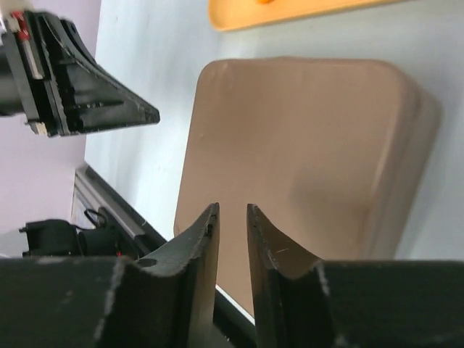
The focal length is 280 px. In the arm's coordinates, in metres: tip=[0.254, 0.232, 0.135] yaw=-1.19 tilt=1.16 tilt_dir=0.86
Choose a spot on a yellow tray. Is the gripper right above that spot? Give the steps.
Yellow tray: pixel (229, 14)
Where the gripper would land: (289, 205)
Offset right in the picture ≈ -0.112 m
Offset up in the picture ≈ 0.207 m
Picture right, in the arm's axes = (cos(yaw), sin(yaw)) = (cos(-1.19), sin(-1.19)) = (0.372, -0.928)
Picture up, in the arm's axes = (-sin(yaw), cos(yaw)) = (0.928, 0.372)
Move = offset right × picture right + offset up × picture up = -0.112 × (0.372, -0.928) + 0.207 × (0.928, 0.372) = (0.150, 0.181) m
Goal = tip + move = (0.254, 0.232) + (0.150, 0.181) = (0.404, 0.413) m
Length of the move = √(0.150² + 0.181²) = 0.235 m
Lined up (within 0.02 m)? 0.235 ≥ 0.02, so no
